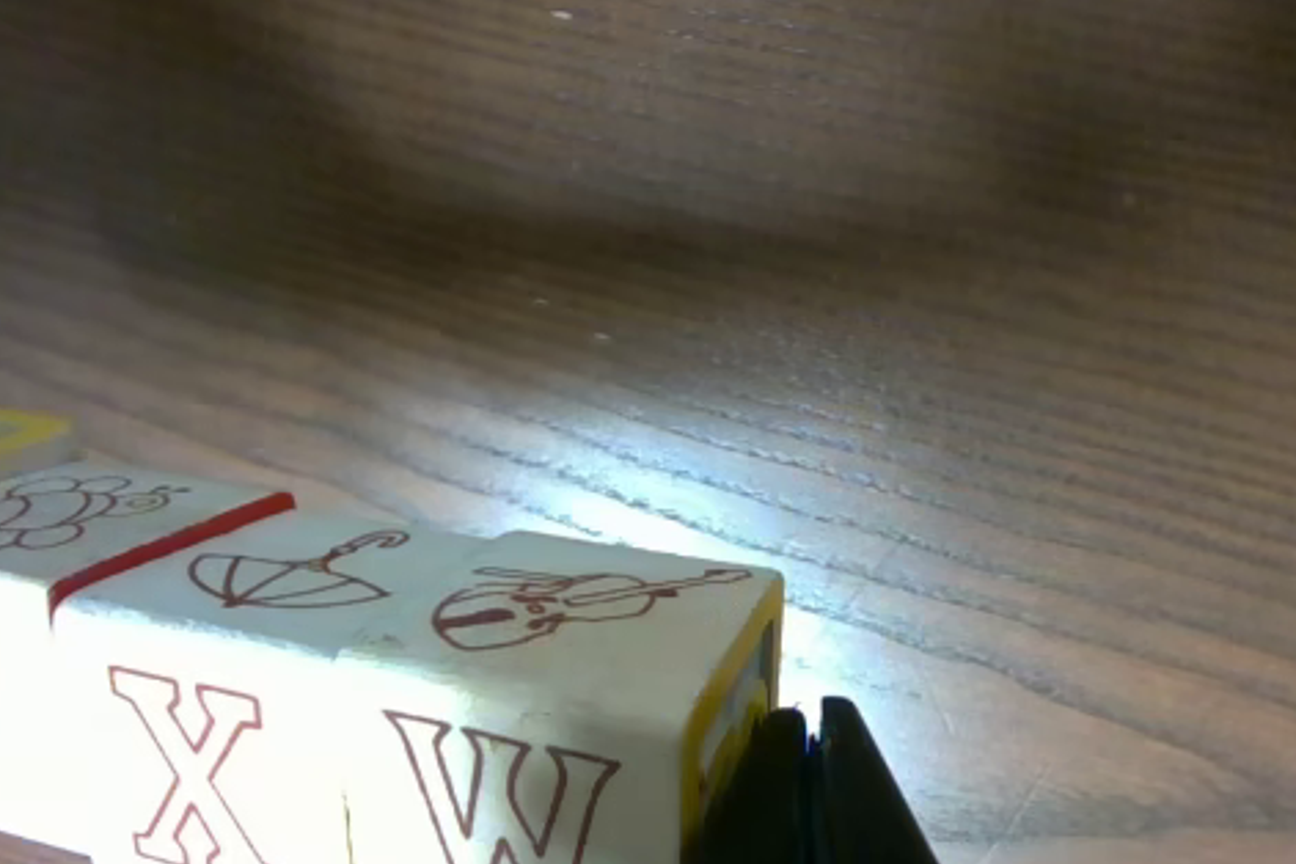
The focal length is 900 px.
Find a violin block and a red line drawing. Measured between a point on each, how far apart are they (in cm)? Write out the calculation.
Violin block: pixel (557, 703), depth ~ 7.7 cm
Red line drawing: pixel (477, 623), depth ~ 8.8 cm
Offset in the image plane ~ 1.2 cm
Depth offset = 8.8 - 7.7 = 1.1 cm
Total distance = sqrt(offset in the image plane**2 + depth offset**2) = sqrt(1.2**2 + 1.1**2) = 1.6 cm
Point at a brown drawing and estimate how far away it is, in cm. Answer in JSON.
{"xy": [37, 518], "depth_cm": 10.1}
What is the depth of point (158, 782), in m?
0.09
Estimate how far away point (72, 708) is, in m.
0.09
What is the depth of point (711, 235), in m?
0.17
